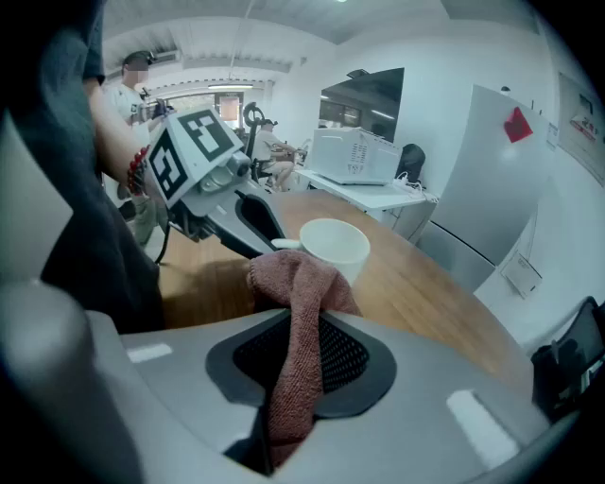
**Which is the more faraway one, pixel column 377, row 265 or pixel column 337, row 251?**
pixel column 377, row 265

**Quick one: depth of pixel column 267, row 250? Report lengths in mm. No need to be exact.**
158

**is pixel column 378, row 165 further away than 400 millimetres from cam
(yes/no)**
Yes.

